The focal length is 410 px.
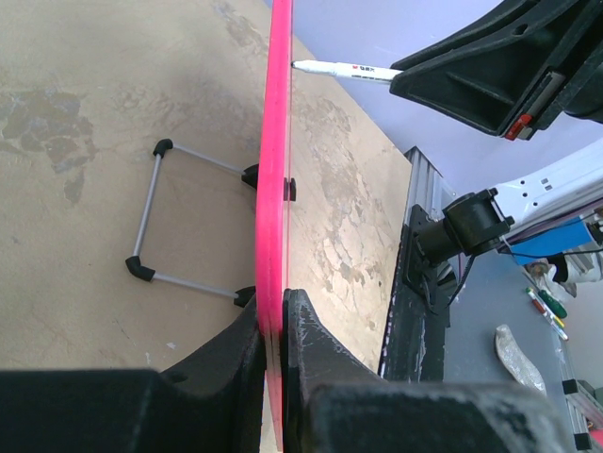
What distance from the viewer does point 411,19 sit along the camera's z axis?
73.0 cm

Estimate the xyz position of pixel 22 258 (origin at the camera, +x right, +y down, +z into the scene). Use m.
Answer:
(-0.196, 0.022, 0.282)

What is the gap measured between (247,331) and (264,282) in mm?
17

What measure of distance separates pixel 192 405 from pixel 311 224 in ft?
1.582

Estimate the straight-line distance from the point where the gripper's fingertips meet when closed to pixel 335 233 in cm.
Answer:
40.8

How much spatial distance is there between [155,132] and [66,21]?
139 millimetres

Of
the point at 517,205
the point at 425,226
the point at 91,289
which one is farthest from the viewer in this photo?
the point at 425,226

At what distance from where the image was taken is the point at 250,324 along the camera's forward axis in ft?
0.346

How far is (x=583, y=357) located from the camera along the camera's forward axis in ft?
5.528

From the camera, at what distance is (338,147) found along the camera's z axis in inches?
26.30

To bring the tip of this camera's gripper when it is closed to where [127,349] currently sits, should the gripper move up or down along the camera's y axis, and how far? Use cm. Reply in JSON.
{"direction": "down", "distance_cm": 6.5}

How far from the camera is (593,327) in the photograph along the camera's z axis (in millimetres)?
1691

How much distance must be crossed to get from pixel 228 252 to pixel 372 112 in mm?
569

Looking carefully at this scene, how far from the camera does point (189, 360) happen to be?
8.2cm

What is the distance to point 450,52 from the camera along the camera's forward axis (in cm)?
25.5

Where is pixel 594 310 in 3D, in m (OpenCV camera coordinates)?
(1.250, 0.356, 1.697)

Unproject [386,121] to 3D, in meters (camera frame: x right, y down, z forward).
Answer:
(0.182, -0.224, 0.866)

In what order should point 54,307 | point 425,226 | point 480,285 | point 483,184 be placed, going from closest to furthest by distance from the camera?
point 54,307 → point 425,226 → point 480,285 → point 483,184

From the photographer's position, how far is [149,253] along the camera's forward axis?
0.350m

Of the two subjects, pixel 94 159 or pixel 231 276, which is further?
pixel 231 276

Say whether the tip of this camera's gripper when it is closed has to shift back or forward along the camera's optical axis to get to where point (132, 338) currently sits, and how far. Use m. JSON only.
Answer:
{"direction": "forward", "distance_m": 0.159}

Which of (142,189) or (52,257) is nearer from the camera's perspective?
(52,257)

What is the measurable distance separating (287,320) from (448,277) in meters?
0.611

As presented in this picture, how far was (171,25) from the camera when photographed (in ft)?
1.693

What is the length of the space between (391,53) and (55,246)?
2.260ft

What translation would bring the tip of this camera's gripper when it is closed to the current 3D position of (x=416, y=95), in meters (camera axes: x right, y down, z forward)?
(0.085, -0.115, 0.125)

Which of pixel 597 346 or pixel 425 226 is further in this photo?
pixel 597 346
